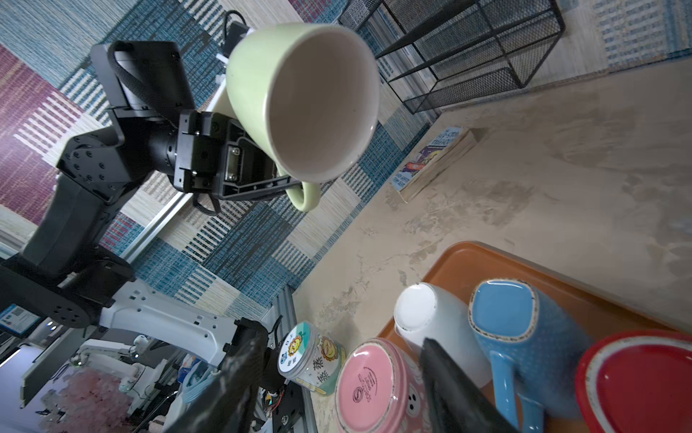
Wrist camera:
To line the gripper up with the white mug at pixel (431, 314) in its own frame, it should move 8.9 cm to the right and 10.0 cm down.
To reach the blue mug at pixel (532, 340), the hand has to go right.
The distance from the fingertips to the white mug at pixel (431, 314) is 17.1 cm.
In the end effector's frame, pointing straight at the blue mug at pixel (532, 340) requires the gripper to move down.
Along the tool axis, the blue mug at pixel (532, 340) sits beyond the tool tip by 5.1 cm.
